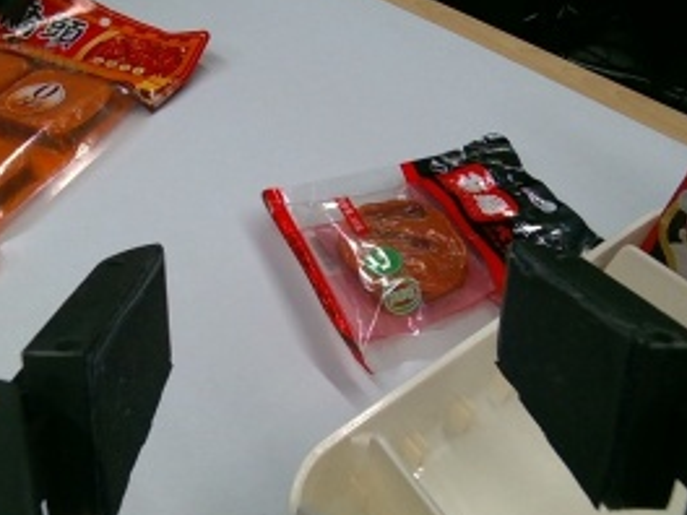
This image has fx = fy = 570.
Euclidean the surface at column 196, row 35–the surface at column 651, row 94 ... 168.6 cm.
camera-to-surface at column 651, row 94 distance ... 172.5 cm.
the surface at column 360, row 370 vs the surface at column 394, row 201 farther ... The surface at column 394, row 201.
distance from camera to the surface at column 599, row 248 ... 23.6 cm.
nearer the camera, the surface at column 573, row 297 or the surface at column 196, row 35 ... The surface at column 573, row 297.
